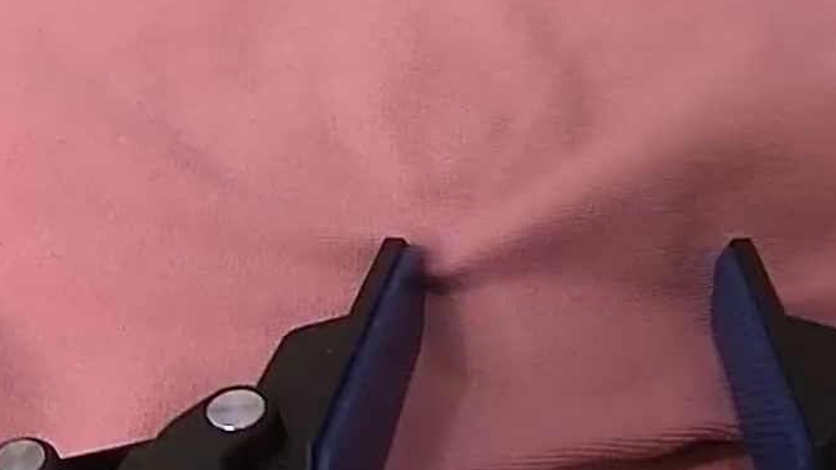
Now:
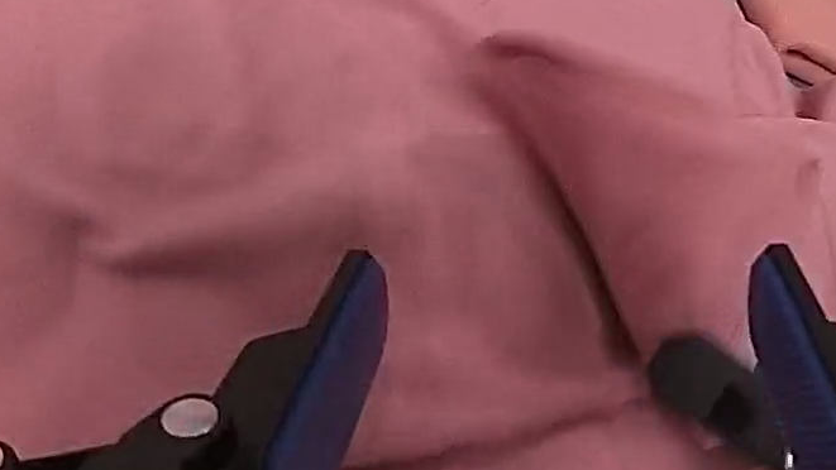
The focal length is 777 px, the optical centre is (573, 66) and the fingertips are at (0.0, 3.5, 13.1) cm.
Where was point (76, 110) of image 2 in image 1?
[365, 145]
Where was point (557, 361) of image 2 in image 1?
out of view
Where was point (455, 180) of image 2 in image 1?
[819, 72]
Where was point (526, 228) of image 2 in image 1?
out of view
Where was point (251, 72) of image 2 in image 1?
[545, 45]
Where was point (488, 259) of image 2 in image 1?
out of view
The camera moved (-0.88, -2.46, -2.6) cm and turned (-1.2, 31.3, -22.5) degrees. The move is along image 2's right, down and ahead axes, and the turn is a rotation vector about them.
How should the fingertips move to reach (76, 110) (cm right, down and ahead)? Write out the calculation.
In image 1: (365, 145)
Lens distortion: too large to triangulate
Depth by eye ≈ 11.5 cm
Right of the camera ≈ -8.6 cm
Down from the camera ≈ 0.8 cm
From the fingertips = (right, down, depth) - fingertips = (-8.6, 0.8, 11.5) - (0.0, 3.5, 13.1) = (-8.6, -2.7, -1.6) cm
Between the fingers? no
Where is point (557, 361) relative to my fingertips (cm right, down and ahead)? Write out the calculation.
In image 1: out of view, so can't triangulate
Depth by eye ≈ 16.4 cm
Right of the camera ≈ -0.4 cm
Down from the camera ≈ 6.6 cm
From the fingertips = (right, down, depth) - fingertips = (-0.4, 6.6, 16.4) - (0.0, 3.5, 13.1) = (-0.4, 3.1, 3.3) cm
Between the fingers? no
